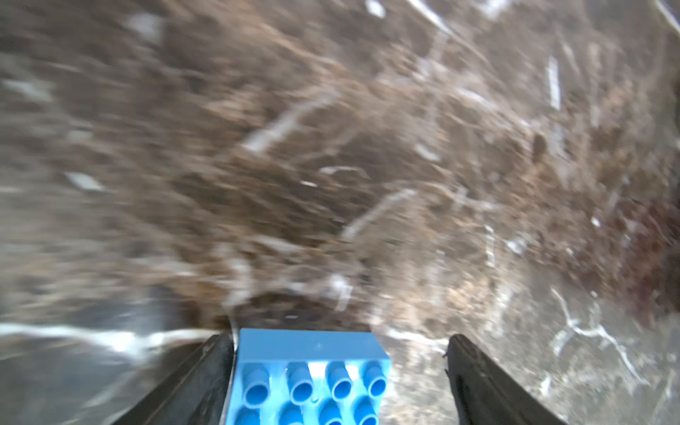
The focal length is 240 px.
Q1. At what distance from the camera does the blue brick @ (309, 375) appear?
A1. 8.8 cm.

Q2. Tell me the distance from the camera to pixel (417, 83).
A2. 11.0 cm.

Q3. I need to know: is pixel (600, 337) nearer the camera than pixel (112, 265) is? Write 1 for yes and 0 for no.
A3. 0

Q4. Estimate depth: pixel (225, 381).
A4. 9.0 cm.

Q5. Looking at this photo, what's the depth of pixel (194, 390)?
A5. 7.2 cm.

Q6. depth from camera for pixel (86, 317)
A6. 8.1 cm.

Q7. Work out how far pixel (383, 188) is from the camera's viewpoint.
A7. 11.2 cm.

